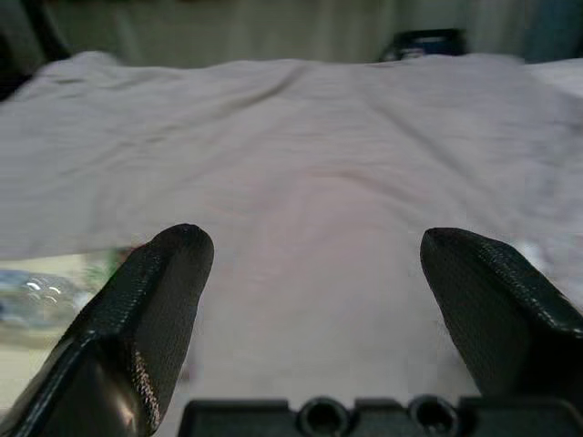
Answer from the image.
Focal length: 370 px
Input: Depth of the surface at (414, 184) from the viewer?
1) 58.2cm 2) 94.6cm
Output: 1
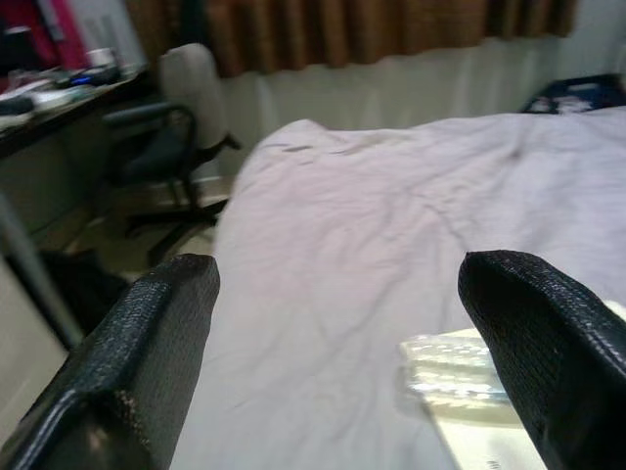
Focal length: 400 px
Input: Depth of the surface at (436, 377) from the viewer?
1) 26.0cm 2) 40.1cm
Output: 2
